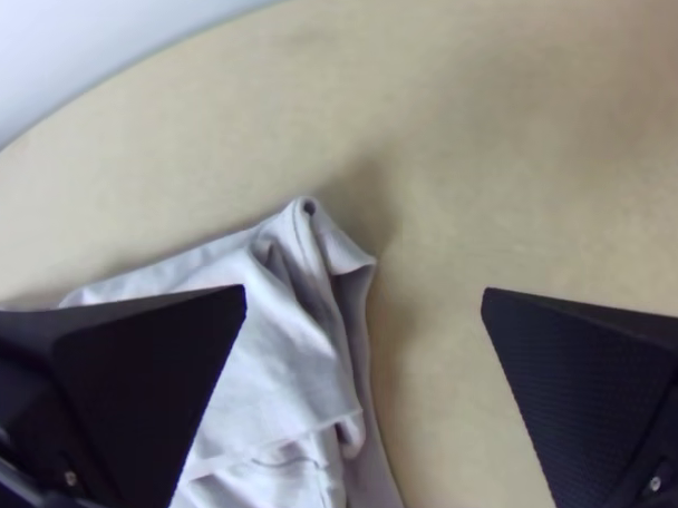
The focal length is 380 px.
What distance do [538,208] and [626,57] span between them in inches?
4.71

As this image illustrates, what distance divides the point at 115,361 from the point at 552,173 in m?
0.19

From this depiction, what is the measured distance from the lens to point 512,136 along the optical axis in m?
0.17

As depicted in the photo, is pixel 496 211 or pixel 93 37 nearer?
pixel 496 211

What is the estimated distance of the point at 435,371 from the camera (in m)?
0.17

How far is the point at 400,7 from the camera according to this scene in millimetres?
194

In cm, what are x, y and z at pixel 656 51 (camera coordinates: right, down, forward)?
(19.8, -11.8, 15.1)

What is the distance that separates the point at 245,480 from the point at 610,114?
0.865 feet

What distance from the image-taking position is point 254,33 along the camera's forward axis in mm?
215

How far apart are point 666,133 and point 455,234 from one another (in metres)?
0.14

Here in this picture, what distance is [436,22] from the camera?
187 millimetres

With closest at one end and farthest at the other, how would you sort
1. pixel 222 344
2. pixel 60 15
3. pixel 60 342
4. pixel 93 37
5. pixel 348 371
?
pixel 60 342, pixel 222 344, pixel 348 371, pixel 60 15, pixel 93 37

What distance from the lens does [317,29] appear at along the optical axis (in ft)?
0.67

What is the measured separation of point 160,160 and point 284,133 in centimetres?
8.6

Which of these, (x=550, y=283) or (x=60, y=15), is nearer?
(x=550, y=283)

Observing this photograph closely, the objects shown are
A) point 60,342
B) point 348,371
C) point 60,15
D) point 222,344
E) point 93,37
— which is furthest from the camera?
point 93,37

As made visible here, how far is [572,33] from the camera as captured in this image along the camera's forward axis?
167 millimetres

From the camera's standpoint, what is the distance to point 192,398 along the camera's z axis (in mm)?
81

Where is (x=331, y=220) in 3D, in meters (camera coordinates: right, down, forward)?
(-0.003, -0.015, 0.172)

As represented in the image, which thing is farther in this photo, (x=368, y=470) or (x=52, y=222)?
(x=52, y=222)

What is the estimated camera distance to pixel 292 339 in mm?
156

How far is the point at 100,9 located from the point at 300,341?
0.27 meters

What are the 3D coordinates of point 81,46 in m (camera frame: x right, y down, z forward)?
(-0.218, -0.160, 0.229)
